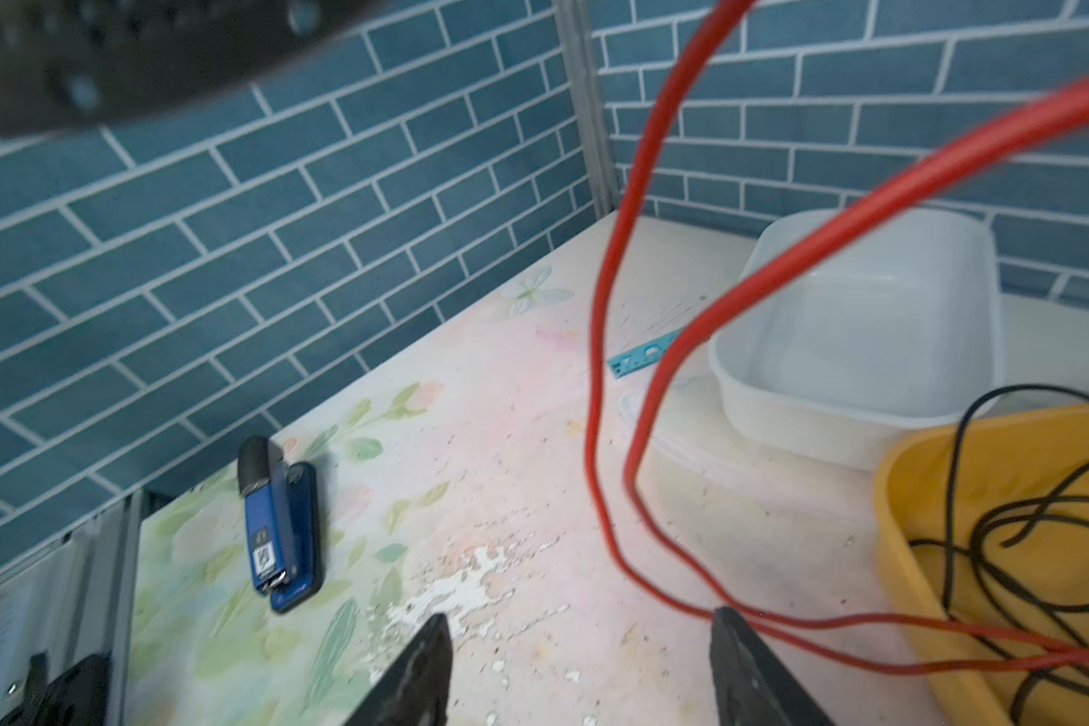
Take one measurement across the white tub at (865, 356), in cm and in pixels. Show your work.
Actual size ≈ 19.8 cm
Edge pixels: (745, 434), (996, 272)
Size in the image = √((996 - 745)² + (434 - 272)²) = 299 px
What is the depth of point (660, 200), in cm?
66.8
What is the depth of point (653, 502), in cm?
31.3
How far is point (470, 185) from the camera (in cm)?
59.3
